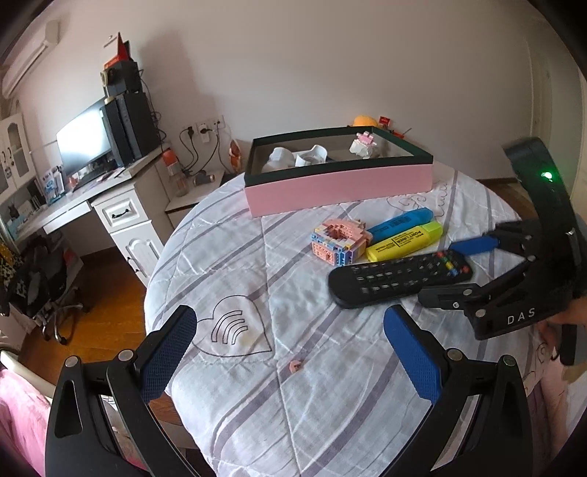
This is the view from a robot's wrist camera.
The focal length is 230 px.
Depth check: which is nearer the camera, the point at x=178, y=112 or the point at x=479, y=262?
point at x=479, y=262
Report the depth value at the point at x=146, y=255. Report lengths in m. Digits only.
1.003
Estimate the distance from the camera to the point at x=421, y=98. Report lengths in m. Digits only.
1.150
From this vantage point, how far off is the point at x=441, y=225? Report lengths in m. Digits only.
0.229
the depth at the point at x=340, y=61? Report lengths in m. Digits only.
1.006
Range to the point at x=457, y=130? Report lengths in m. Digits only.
1.294
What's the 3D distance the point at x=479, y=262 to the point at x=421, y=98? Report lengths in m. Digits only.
1.603
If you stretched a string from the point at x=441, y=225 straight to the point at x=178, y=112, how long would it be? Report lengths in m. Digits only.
1.392
